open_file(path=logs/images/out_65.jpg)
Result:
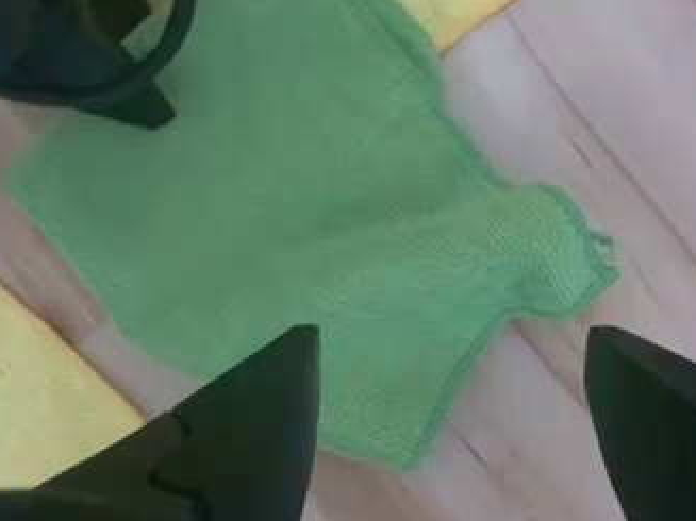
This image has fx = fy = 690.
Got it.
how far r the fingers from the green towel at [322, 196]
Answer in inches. 6.7 inches.
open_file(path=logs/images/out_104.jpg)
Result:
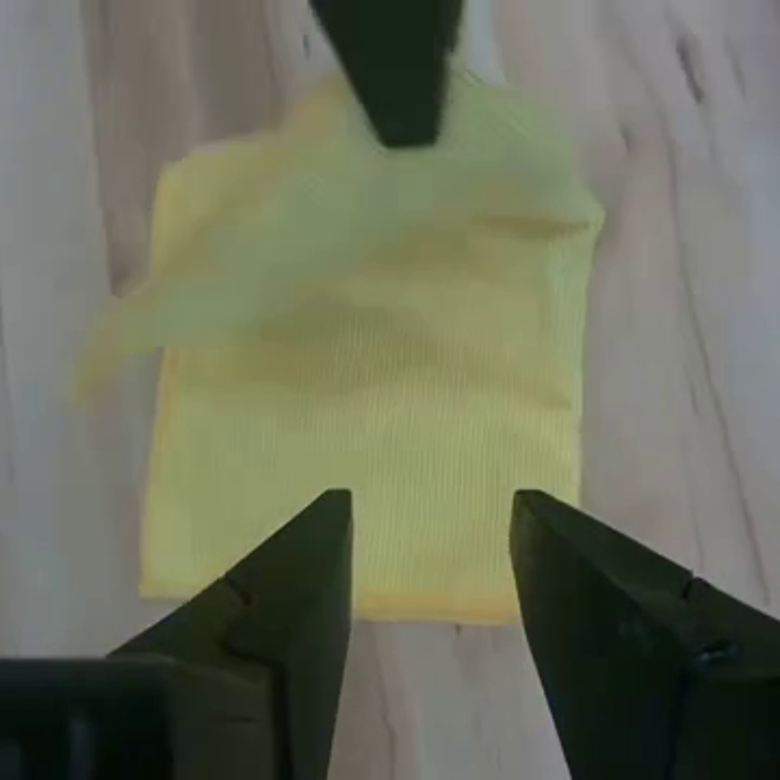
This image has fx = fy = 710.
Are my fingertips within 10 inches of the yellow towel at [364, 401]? Yes.
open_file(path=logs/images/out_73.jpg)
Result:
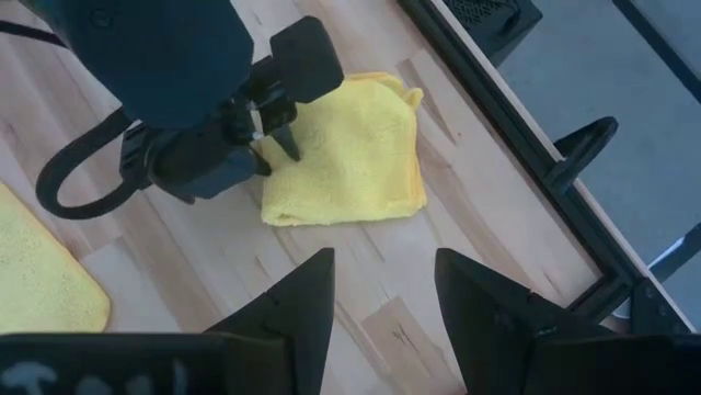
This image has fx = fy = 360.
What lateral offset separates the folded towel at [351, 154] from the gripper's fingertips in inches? Left 0.5 inches.
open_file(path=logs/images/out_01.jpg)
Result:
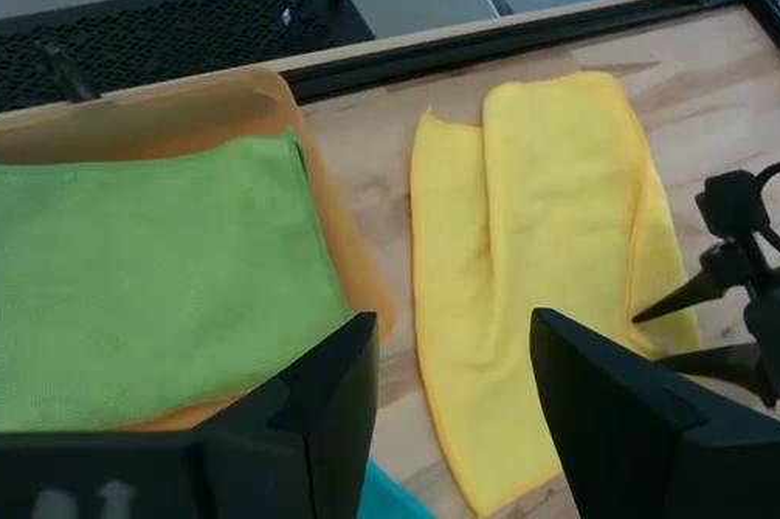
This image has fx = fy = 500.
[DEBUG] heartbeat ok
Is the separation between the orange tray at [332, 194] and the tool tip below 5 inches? No.
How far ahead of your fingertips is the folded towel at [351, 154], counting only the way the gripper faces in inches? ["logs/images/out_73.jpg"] 9.1 inches.
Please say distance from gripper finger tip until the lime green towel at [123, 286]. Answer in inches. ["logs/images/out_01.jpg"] 9.1 inches.
